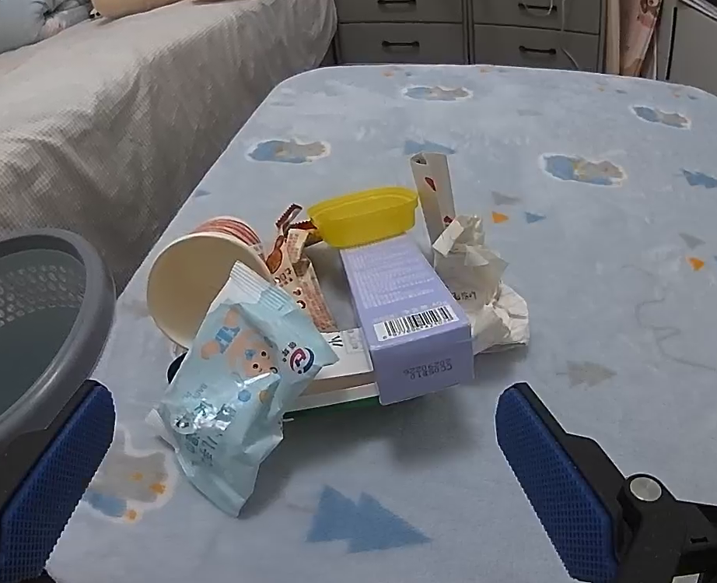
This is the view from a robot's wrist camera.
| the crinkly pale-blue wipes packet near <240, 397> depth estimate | 209 millimetres |
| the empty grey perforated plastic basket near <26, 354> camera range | 439 millimetres |
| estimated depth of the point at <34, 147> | 491 millimetres |
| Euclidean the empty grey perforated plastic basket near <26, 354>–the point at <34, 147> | 268 millimetres |
